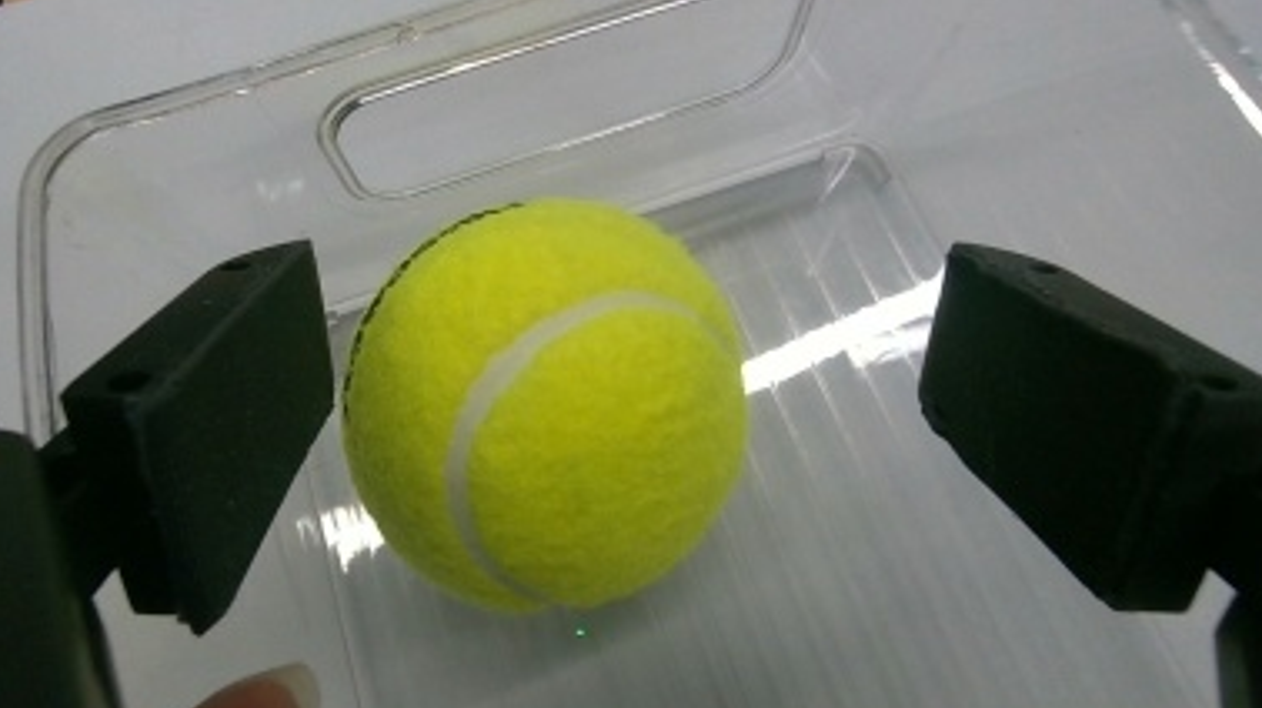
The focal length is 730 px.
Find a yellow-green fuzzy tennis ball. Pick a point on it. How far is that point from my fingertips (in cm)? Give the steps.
Where the fingertips would meet: pixel (613, 312), depth ≈ 10.8 cm
Yellow-green fuzzy tennis ball: pixel (542, 399), depth ≈ 9.1 cm
Forward = object depth - fingertip depth = 9.1 - 10.8 = -1.7 cm
Right of the fingertips ≈ -1.0 cm
Down from the fingertips ≈ 1.1 cm
Distance = sqrt(forward^2 + right^2 + down^2) = sqrt((-1.7)^2 + (-1.0)^2 + 1.1^2) = 2.3 cm
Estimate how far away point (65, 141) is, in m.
0.094
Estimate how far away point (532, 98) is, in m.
0.184
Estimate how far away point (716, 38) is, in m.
0.188
